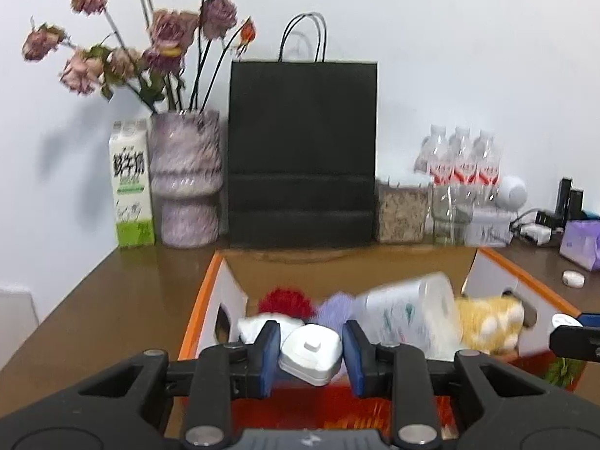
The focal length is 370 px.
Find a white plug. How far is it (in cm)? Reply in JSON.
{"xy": [311, 352], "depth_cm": 12.6}
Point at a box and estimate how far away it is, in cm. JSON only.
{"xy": [206, 303], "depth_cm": 29.9}
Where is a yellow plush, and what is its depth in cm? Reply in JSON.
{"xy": [486, 321], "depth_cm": 29.7}
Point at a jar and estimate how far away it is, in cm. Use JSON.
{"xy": [408, 313], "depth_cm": 28.9}
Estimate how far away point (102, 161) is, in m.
0.680
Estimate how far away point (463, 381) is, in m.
0.083
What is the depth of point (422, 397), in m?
0.072
